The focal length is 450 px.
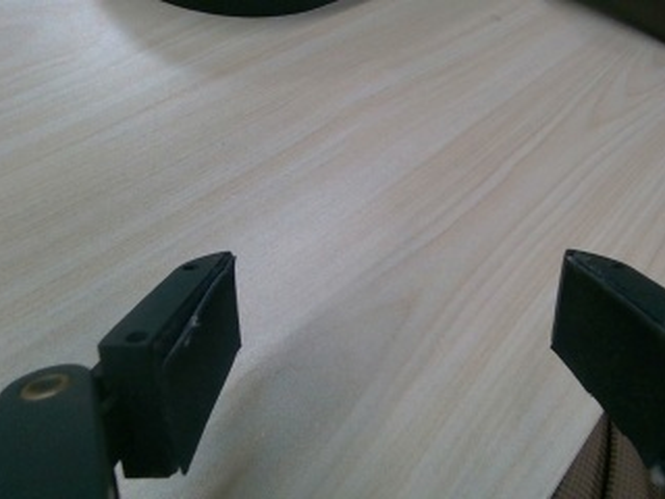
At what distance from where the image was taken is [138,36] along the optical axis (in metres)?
0.193

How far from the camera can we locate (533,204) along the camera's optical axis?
0.183 metres

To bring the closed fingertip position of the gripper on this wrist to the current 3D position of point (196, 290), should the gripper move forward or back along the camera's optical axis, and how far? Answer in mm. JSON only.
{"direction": "back", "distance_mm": 30}

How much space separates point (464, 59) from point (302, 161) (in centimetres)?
10.9

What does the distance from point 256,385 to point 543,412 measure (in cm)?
9.1

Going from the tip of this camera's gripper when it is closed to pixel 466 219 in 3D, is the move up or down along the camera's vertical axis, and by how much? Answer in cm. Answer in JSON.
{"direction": "up", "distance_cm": 1.9}

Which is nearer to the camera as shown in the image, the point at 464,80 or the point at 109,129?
the point at 109,129

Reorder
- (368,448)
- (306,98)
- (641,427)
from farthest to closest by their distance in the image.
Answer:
1. (306,98)
2. (368,448)
3. (641,427)

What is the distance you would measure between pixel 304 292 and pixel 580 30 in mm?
233

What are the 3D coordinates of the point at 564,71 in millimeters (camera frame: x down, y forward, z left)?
(-94, 231, -122)

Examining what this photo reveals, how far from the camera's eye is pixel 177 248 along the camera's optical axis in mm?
150

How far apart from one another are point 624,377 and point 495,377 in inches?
2.86

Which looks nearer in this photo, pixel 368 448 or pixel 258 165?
pixel 368 448

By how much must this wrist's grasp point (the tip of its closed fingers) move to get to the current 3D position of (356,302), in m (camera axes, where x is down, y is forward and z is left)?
(0.010, 0.038, 0.007)

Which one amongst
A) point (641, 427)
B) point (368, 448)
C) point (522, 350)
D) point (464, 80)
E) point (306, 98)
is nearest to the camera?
point (641, 427)

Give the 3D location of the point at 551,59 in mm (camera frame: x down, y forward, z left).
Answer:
(-102, 235, -117)

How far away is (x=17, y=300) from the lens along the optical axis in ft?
0.441

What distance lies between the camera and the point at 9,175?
153 mm

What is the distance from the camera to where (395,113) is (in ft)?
0.642

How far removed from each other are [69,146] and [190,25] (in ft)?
0.259

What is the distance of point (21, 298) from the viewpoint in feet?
0.443

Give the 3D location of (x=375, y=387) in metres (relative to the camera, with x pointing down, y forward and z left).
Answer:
(0.042, 0.138, -0.013)

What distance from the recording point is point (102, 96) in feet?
0.573

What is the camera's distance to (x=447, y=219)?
17.3 centimetres

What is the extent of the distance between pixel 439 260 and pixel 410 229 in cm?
1.6

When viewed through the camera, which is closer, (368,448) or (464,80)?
(368,448)

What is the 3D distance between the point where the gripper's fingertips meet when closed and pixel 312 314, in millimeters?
42
